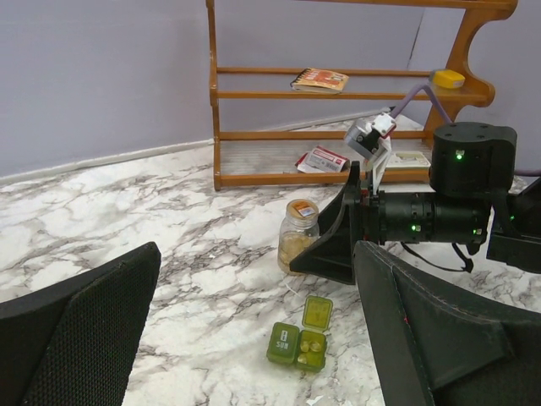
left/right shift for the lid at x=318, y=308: right: 0.05 m
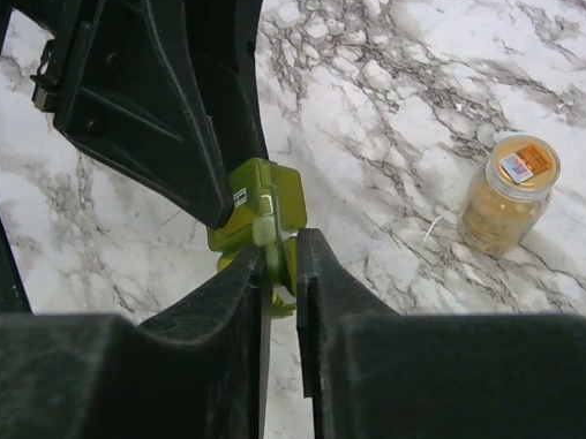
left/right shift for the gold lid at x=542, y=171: right: 0.14 m
